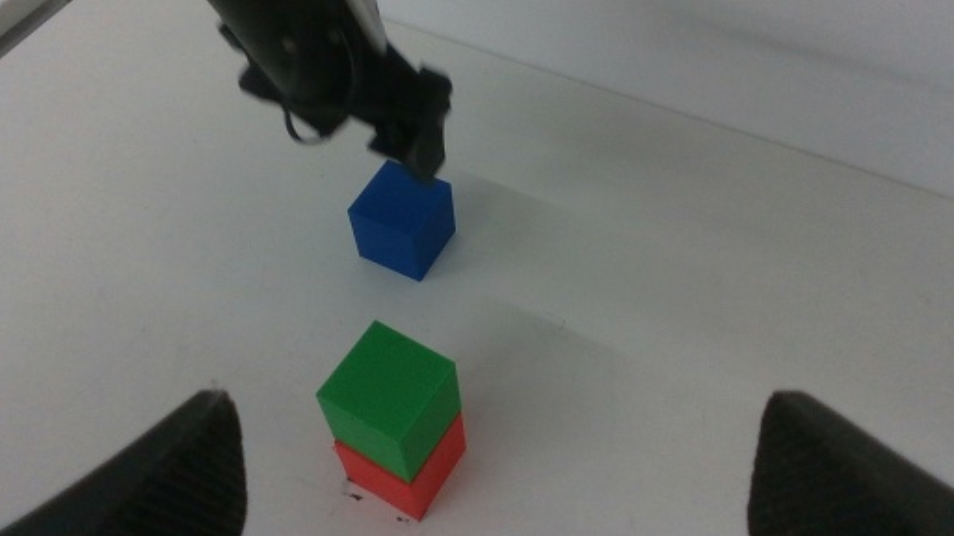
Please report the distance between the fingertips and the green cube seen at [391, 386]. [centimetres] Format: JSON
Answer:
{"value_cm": 29.4}
